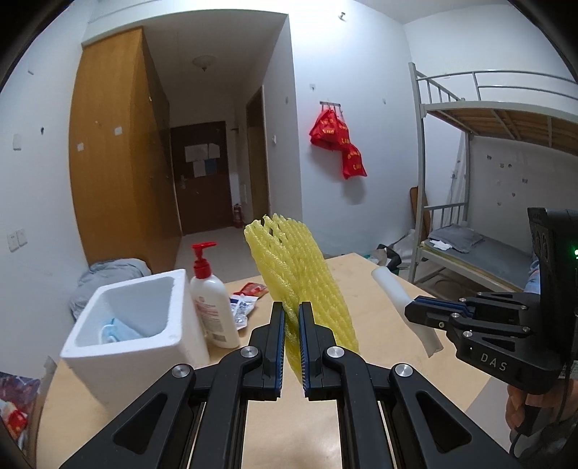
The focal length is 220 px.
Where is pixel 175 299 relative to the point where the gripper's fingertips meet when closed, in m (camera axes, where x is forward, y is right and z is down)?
(0.117, -0.143, 0.026)

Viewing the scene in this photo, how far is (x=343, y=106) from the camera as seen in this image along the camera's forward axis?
1576mm

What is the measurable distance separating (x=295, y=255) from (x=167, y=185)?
3.40 metres

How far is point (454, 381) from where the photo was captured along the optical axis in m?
0.24

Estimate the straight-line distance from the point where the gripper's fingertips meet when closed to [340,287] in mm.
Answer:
451

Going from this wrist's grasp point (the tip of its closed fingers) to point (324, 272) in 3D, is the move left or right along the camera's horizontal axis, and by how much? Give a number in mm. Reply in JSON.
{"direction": "right", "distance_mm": 21}

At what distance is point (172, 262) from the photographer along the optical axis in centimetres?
247.3

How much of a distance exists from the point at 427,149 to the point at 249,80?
2.43 m

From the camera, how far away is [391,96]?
1706 mm

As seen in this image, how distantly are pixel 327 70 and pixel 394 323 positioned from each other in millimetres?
1967

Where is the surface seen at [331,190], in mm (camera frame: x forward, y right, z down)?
(1788, 343, -505)

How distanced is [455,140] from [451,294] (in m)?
1.58

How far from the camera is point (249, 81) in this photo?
237.3cm

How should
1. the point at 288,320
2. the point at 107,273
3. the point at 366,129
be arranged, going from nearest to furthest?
the point at 288,320 < the point at 107,273 < the point at 366,129

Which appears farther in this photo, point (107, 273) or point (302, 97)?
point (302, 97)

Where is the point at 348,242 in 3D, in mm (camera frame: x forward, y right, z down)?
(2029, 546, -84)

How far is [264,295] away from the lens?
1.792ft

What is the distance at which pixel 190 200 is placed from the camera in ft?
12.24

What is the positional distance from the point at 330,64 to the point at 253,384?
216.6 cm

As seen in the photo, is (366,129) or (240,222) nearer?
(366,129)

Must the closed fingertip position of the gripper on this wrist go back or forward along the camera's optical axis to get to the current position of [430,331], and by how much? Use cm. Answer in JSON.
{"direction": "forward", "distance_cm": 2.5}

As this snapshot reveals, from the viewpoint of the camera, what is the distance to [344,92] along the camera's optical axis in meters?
1.53

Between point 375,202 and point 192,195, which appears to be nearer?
point 375,202

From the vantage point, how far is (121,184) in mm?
1220

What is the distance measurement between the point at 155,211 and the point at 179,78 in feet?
6.64

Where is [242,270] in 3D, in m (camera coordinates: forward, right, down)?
(2.394, -0.525, 0.214)

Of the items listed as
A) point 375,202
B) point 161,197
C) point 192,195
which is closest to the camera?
point 375,202
